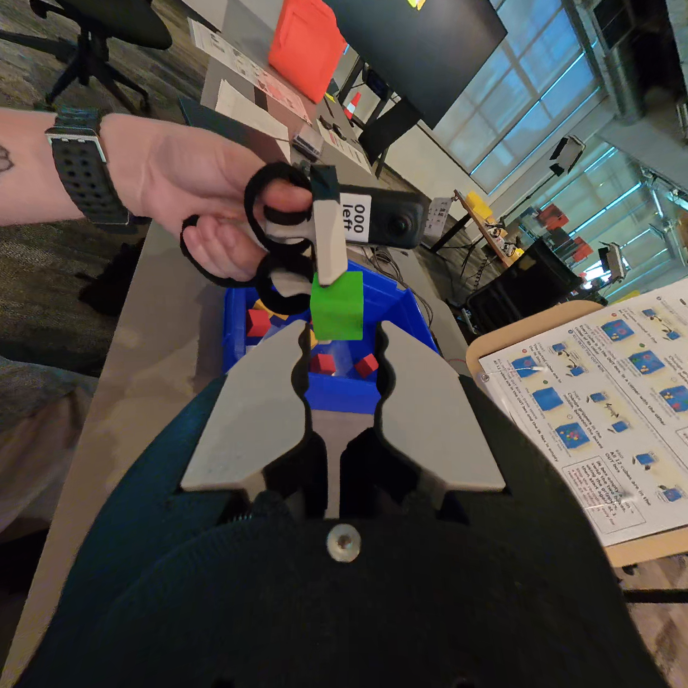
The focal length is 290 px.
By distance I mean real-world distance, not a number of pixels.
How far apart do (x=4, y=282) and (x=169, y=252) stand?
0.940m

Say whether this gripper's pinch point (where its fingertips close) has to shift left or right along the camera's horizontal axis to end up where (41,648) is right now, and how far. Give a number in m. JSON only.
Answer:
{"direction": "left", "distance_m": 0.043}

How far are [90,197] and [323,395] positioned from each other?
0.823 feet

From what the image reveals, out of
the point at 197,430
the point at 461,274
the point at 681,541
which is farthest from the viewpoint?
the point at 461,274

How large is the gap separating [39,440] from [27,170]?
0.275m

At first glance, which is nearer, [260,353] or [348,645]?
[348,645]

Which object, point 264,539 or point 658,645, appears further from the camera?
point 658,645

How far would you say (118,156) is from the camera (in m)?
0.187

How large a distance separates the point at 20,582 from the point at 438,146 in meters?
6.193

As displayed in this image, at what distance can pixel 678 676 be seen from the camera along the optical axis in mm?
1782

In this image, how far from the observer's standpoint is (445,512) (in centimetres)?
6.5

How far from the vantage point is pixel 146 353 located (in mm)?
290

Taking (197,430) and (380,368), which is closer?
(197,430)

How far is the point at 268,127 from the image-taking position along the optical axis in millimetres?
910

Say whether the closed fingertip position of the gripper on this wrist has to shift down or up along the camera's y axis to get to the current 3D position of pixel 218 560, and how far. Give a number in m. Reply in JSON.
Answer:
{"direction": "down", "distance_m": 0.044}

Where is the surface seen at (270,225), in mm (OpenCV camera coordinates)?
(-44, -71, 173)

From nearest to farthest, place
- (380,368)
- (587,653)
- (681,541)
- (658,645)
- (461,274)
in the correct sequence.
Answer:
(587,653) < (380,368) < (681,541) < (658,645) < (461,274)

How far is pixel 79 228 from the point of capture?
3.601 feet

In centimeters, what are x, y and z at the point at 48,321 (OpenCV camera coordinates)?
(-90.2, -6.7, 88.2)

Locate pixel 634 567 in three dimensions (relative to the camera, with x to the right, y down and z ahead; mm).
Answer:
(2153, 1652, 2138)

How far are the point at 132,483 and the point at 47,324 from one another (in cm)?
118.3

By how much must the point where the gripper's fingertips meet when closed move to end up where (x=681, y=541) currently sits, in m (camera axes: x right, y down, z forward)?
(0.404, 0.244, 0.200)

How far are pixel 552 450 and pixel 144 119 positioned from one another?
0.573 meters

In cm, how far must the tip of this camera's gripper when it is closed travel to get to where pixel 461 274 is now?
434.2

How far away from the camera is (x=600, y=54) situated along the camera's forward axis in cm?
376.4

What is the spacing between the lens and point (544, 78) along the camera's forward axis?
4.491 metres

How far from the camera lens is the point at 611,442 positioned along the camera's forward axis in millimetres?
400
